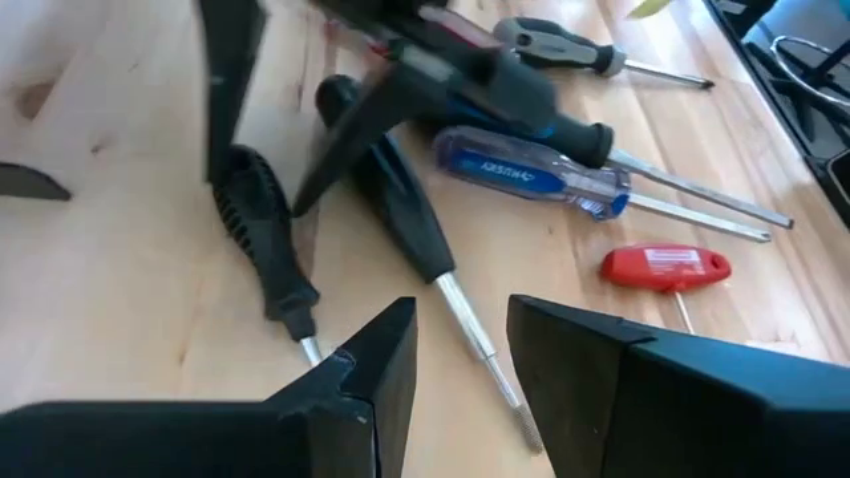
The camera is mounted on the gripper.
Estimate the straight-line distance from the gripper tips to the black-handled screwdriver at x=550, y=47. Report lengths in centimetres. 25.6 cm
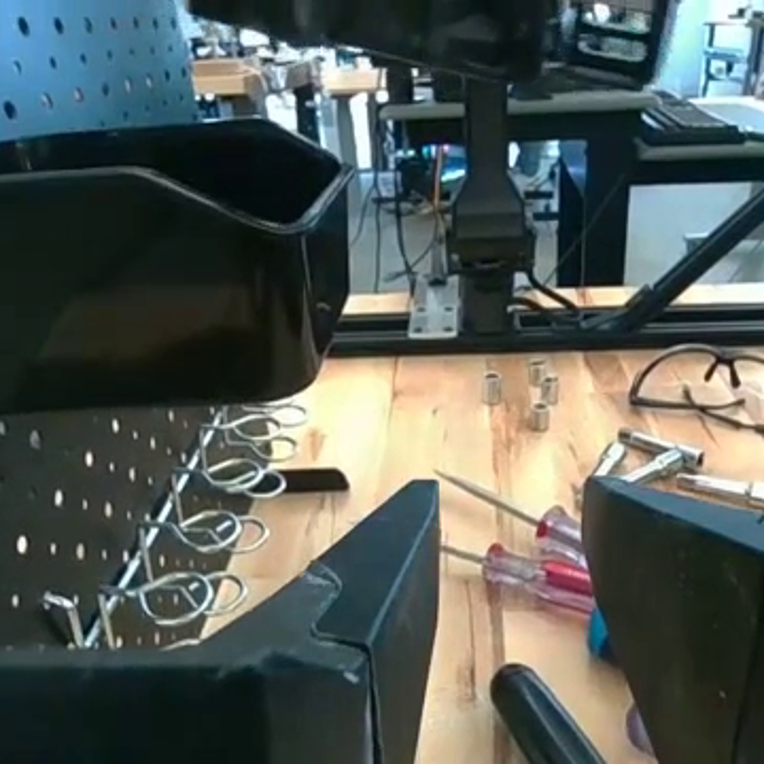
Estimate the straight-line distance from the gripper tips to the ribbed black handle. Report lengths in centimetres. 25.2 cm
